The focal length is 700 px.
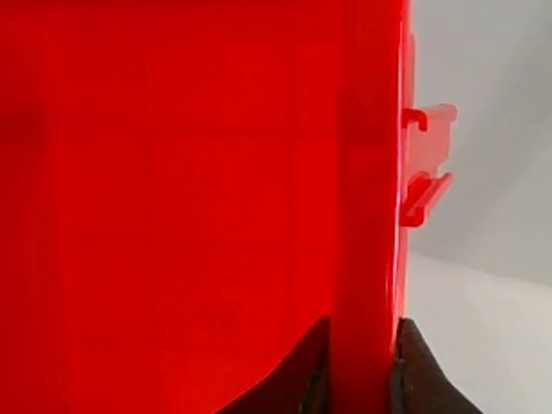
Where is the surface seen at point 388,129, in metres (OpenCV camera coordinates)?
(0.017, -0.012, 0.105)

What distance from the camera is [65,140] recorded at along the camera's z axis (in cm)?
19.7

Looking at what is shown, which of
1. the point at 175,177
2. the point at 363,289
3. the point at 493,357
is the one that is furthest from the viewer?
the point at 493,357

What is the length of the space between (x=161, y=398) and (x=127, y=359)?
0.048ft

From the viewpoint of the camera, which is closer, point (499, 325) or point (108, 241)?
point (108, 241)

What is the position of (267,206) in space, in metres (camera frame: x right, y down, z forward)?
(-0.002, 0.000, 0.191)

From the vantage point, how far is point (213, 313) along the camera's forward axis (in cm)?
19.8

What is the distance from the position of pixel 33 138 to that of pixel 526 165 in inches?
18.77

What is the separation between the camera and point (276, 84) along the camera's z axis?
18.4 centimetres

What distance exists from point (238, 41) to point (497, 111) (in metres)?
0.40

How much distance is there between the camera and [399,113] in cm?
10.5

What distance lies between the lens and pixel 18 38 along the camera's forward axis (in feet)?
0.58

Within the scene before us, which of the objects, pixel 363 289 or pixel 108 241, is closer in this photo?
pixel 363 289

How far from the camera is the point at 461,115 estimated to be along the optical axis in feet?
1.81

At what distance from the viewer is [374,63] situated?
0.10 meters

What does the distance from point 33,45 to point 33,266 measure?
0.194ft

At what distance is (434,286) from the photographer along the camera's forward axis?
705mm

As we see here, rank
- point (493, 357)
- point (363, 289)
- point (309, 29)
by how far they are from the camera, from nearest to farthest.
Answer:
point (363, 289)
point (309, 29)
point (493, 357)

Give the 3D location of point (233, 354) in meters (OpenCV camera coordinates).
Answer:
(-0.011, 0.041, 0.197)

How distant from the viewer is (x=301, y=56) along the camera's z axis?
7.02 inches

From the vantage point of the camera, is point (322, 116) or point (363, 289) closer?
point (363, 289)

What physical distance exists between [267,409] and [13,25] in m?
0.12

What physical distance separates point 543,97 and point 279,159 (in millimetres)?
395
